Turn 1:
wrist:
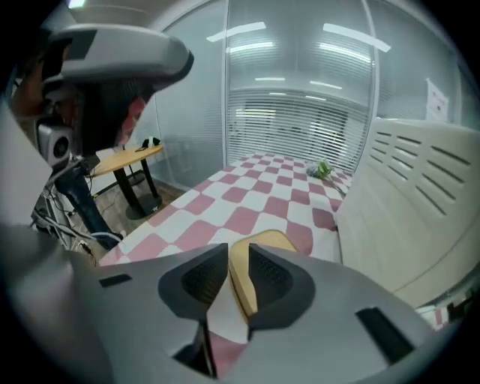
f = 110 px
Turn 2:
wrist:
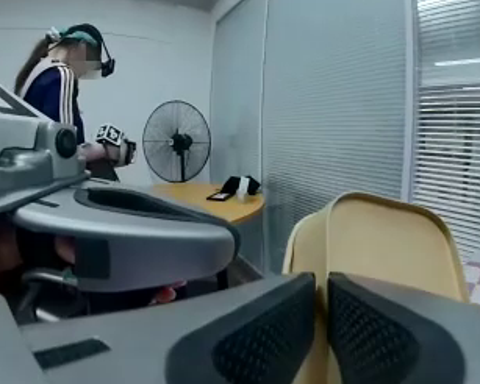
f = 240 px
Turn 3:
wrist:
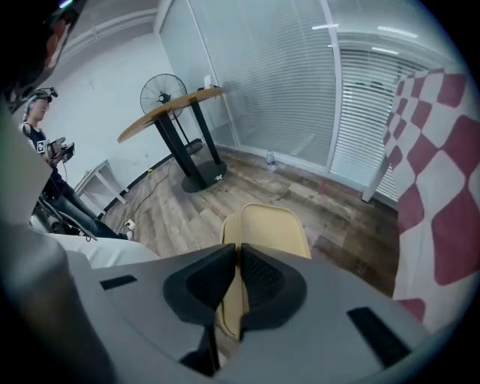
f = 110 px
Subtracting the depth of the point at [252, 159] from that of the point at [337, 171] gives -52 centimetres.
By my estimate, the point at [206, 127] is 102 centimetres from the camera.
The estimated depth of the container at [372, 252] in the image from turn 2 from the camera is 12 centimetres.
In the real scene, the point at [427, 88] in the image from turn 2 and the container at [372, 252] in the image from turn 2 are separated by 82 centimetres, point to point.
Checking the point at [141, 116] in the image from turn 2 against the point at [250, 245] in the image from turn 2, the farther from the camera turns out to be the point at [141, 116] in the image from turn 2.
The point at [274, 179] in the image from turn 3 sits 90 centimetres from the camera.
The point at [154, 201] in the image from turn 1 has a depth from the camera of 134 centimetres.
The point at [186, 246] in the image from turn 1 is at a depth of 20 centimetres.
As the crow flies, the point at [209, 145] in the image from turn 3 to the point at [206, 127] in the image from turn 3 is 19 centimetres.
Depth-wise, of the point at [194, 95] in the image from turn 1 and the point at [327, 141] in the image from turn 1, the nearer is the point at [327, 141] in the image from turn 1.
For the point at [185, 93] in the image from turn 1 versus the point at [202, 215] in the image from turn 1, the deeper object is the point at [185, 93] in the image from turn 1.
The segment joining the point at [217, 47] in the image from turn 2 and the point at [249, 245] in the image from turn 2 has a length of 192 centimetres.
